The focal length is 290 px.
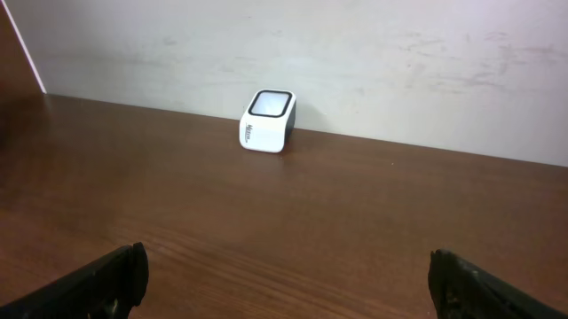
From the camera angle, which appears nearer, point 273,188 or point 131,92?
point 273,188

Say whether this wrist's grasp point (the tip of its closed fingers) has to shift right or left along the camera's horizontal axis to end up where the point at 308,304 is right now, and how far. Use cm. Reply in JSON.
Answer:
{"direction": "right", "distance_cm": 2.6}

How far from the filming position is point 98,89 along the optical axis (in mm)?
833

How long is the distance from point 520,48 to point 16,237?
76.6 centimetres

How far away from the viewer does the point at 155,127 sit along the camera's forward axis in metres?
0.670

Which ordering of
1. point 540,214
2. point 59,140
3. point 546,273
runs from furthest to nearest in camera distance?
point 59,140
point 540,214
point 546,273

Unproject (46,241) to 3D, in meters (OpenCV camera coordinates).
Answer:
(-0.285, 0.101, 0.346)

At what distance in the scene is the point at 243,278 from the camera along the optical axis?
0.981 feet

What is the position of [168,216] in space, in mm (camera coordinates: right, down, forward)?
(-153, 79, 388)

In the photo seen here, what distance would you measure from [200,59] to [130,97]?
0.269m

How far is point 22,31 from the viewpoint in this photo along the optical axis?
83.5 centimetres

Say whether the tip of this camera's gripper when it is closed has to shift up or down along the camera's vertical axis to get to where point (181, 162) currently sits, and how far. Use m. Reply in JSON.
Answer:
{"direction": "up", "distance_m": 0.027}

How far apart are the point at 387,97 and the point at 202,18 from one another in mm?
429

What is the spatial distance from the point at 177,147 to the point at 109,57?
1.323 ft

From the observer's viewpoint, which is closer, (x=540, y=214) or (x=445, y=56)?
(x=540, y=214)

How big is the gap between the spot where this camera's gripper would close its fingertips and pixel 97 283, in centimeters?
5.2

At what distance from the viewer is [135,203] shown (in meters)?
0.415

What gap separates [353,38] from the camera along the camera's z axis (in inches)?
21.18

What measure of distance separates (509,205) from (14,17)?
1.258 meters

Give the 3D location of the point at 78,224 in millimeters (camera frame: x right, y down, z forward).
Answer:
(-266, 87, 374)

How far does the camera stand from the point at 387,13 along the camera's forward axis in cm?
50.1

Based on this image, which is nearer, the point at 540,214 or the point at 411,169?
the point at 540,214

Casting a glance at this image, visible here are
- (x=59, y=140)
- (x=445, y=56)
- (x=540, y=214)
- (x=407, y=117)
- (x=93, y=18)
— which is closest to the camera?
(x=540, y=214)

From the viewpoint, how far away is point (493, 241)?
1.136 ft

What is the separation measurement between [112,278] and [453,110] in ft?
1.950

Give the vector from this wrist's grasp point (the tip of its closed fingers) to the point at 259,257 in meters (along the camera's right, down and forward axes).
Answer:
(-0.025, 0.077, 0.230)

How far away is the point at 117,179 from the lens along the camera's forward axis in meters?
0.471
